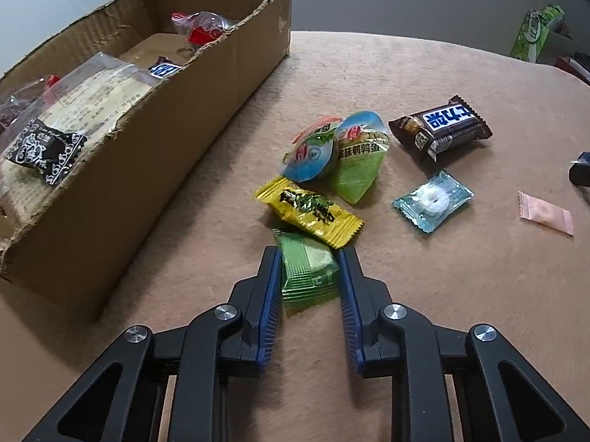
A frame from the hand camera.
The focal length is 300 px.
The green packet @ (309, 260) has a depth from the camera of 120 mm.
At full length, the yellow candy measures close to 47 mm.
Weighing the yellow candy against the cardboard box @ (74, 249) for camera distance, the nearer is the cardboard box.
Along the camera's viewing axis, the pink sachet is 153 mm out.
